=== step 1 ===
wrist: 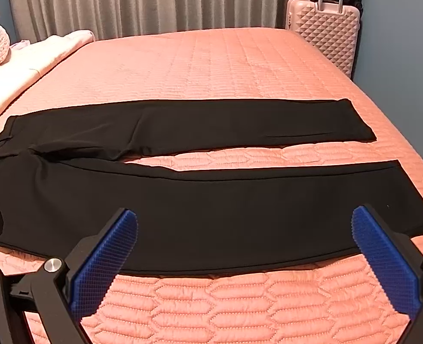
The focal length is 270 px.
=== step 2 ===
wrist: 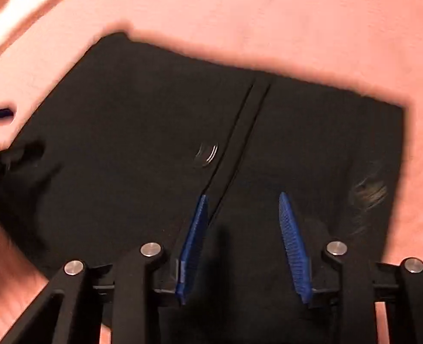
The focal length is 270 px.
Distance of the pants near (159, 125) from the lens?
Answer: Close to 7.9 inches.
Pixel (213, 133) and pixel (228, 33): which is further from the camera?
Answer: pixel (228, 33)
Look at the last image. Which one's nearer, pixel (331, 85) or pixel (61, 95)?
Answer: Pixel (331, 85), by the look of it.
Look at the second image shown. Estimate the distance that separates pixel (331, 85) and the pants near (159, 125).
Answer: It comes to 5.7 inches.
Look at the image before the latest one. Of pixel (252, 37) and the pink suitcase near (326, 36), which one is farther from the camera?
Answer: That's the pink suitcase near (326, 36).
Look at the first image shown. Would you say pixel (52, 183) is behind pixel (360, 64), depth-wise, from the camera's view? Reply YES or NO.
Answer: NO
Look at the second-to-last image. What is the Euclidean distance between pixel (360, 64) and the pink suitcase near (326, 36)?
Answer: Close to 12.6 inches.
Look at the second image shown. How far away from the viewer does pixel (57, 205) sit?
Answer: 7.2 inches, roughly.
